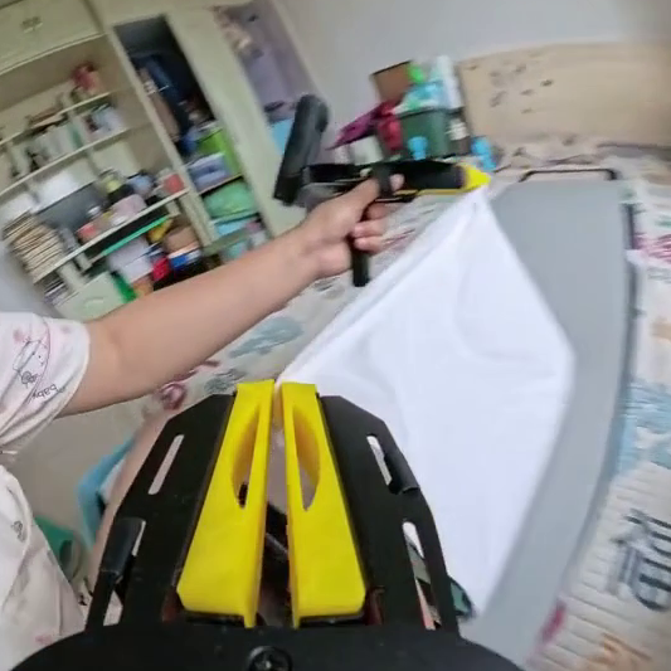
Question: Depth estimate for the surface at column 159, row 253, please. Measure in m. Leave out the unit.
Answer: 2.74

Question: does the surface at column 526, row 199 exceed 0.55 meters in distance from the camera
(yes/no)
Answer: Yes.

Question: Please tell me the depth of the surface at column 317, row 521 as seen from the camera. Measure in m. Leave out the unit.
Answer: 0.07

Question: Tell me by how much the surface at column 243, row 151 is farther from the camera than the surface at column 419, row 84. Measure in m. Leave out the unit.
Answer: 0.58

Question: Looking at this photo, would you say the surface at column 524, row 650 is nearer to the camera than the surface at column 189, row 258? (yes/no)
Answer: Yes.

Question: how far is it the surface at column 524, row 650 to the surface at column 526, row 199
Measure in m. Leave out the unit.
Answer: 1.39

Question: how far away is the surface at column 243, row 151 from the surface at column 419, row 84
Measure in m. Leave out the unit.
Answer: 1.47

